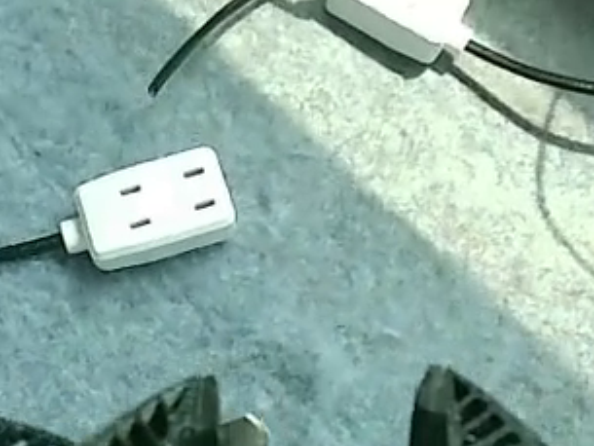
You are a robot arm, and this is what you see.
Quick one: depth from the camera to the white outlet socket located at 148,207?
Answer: 288 millimetres
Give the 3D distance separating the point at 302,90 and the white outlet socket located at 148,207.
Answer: 83 millimetres
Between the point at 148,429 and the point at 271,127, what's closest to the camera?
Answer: The point at 148,429
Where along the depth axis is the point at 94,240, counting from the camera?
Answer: 281 millimetres
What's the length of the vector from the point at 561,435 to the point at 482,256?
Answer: 69 millimetres
